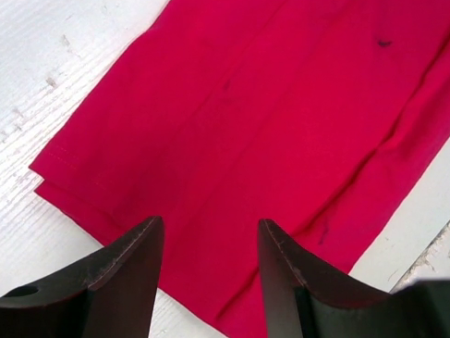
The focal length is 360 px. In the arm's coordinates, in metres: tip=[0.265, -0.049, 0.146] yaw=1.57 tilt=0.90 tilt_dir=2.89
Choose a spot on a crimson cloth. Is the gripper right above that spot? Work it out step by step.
Crimson cloth: at (296, 88)
Spot straight below the gripper: (167, 203)
Error right in the image ≈ 0.102 m
Error up in the image ≈ 0.091 m
Image right, in the arm's axes = (cos(yaw), sin(yaw)) = (cos(1.57), sin(1.57)) = (0.001, 1.000)
Image up, in the arm's axes = (-sin(yaw), cos(yaw)) = (-1.000, 0.001)
Move = error right × image right + error up × image up = 0.102 × (0.001, 1.000) + 0.091 × (-1.000, 0.001) = (-0.091, 0.102) m
Goal = tip + move = (0.265, -0.049) + (-0.091, 0.102) = (0.174, 0.053) m
Distance to move = √((-0.091)² + 0.102²) = 0.137 m
Lined up (within 0.02 m)? 0.137 ≥ 0.02, so no
